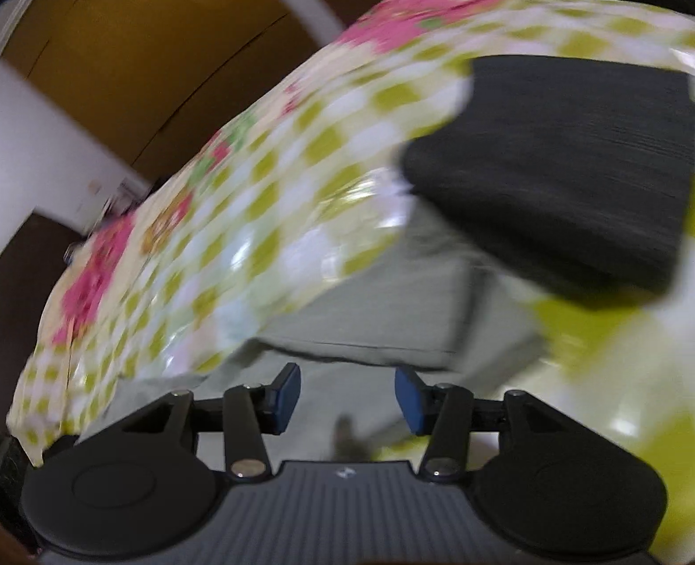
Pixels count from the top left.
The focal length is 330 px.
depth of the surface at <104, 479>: 4.1 centimeters
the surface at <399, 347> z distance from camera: 17.8 centimeters
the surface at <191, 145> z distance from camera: 206.0 centimeters
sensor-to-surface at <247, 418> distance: 7.2 centimeters
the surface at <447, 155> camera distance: 18.5 centimeters
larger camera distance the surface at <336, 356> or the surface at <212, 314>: the surface at <212, 314>
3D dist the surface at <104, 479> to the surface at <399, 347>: 15.6 centimeters
